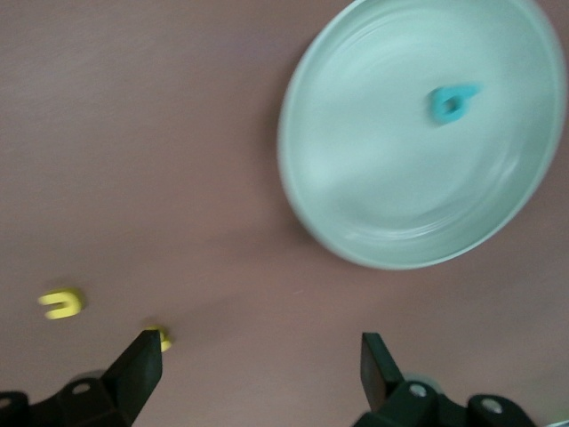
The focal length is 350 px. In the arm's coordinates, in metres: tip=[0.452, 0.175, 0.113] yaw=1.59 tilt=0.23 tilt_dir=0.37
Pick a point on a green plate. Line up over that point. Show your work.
Green plate: at (423, 113)
Going straight down, the gripper lands at: (259, 240)
Error right in the picture ~ 0.123 m
Error up in the picture ~ 0.097 m
Picture right, in the arm's axes = (cos(yaw), sin(yaw)) = (cos(1.59), sin(1.59)) = (-0.019, 1.000)
Picture up, in the arm's axes = (-sin(yaw), cos(yaw)) = (-1.000, -0.019)
Move = error right * picture right + error up * picture up = 0.123 * (-0.019, 1.000) + 0.097 * (-1.000, -0.019) = (-0.099, 0.121) m
New position = tip + move = (0.452, 0.175) + (-0.099, 0.121) = (0.353, 0.296) m
Length of the move = sqrt((-0.099)**2 + 0.121**2) = 0.156 m
Lined up before moving (within 0.02 m)? 0.156 >= 0.02, so no
